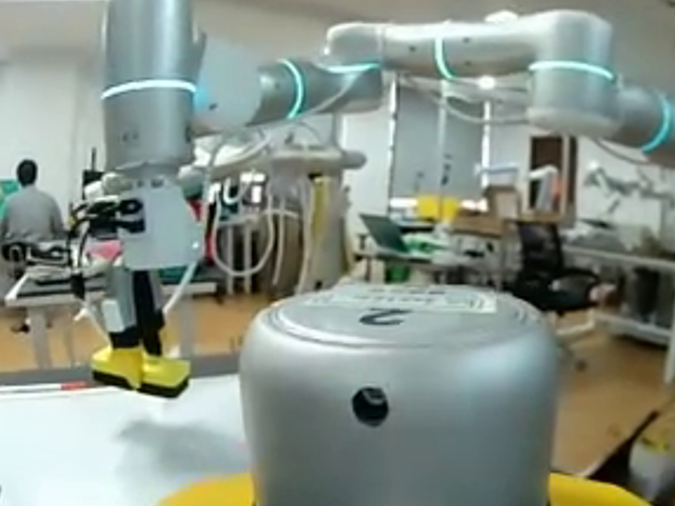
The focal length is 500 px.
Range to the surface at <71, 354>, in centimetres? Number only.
237.9

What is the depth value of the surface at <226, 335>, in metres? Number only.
3.481

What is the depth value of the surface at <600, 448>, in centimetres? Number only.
180.1

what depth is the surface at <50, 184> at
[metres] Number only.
4.194

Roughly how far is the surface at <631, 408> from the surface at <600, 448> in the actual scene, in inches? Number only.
21.2

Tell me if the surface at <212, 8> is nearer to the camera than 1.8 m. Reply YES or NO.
NO

